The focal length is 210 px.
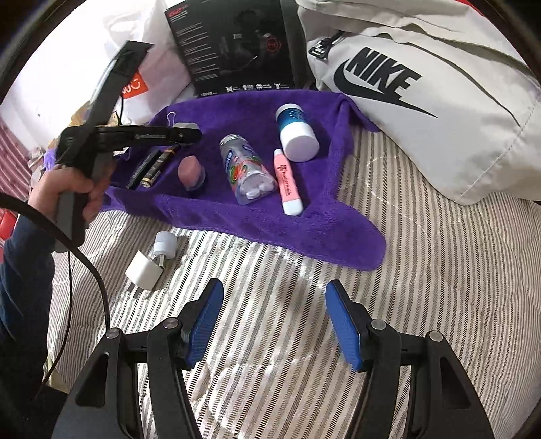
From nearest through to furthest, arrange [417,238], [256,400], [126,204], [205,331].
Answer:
[205,331] → [256,400] → [417,238] → [126,204]

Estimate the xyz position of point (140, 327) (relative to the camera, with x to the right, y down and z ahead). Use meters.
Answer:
(-0.132, 0.096, 0.156)

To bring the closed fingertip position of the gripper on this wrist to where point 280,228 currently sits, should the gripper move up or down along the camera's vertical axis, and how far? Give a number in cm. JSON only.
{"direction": "up", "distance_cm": 3.7}

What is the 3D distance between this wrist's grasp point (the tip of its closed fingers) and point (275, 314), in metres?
0.033

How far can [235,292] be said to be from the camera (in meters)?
0.161

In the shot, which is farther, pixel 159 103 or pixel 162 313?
pixel 159 103

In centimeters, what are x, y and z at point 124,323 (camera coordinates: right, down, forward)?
(-15.8, 9.8, 16.0)

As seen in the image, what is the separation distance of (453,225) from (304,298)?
16.5cm

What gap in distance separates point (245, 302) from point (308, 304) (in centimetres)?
4.9

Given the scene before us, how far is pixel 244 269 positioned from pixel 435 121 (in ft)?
0.700

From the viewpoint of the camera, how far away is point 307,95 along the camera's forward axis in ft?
0.766

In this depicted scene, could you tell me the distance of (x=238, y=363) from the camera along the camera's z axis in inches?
5.19

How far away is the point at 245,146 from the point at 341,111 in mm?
118

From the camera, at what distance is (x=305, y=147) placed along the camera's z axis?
19.3cm

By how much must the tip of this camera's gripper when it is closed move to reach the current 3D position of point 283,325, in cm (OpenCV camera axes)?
(0.6, 3.4, 1.3)

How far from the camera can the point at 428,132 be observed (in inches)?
5.33

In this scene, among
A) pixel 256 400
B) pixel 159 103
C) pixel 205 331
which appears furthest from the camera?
pixel 159 103

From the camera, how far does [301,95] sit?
236 mm

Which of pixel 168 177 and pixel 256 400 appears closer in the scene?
pixel 256 400

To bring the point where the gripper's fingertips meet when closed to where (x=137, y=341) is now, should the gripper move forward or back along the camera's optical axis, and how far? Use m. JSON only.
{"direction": "back", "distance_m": 0.066}

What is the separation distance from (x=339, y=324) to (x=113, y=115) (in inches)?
36.92

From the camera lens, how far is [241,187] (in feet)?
0.584

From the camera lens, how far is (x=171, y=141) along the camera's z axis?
17.1 cm

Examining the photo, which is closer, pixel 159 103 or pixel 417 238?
pixel 417 238

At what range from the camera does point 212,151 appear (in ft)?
0.817

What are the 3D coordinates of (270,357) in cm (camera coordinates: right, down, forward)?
(-0.3, 9.4, 13.1)

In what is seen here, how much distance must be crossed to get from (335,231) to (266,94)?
0.764ft
